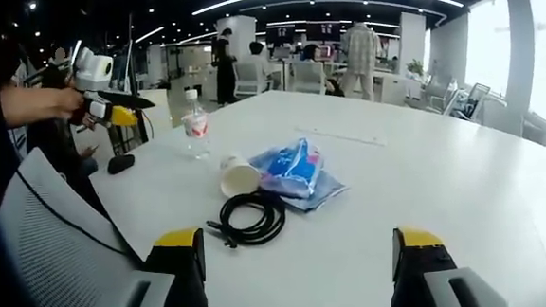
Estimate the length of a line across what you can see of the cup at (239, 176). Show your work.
Actual span ≈ 7.2 cm
Edge pixels: (221, 176), (260, 176)
Span in pixels = 260 - 221 = 39 px
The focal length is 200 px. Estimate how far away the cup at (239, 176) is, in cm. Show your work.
Depth = focal length * actual span / span in pixels = 200 * 7.2 / 39 = 36.9 cm
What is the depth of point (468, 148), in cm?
55.3
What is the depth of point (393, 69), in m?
4.97
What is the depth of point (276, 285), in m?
0.20
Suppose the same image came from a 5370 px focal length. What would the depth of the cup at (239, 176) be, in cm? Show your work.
Depth = focal length * actual span / span in pixels = 5370 * 7.2 / 39 = 991.4 cm
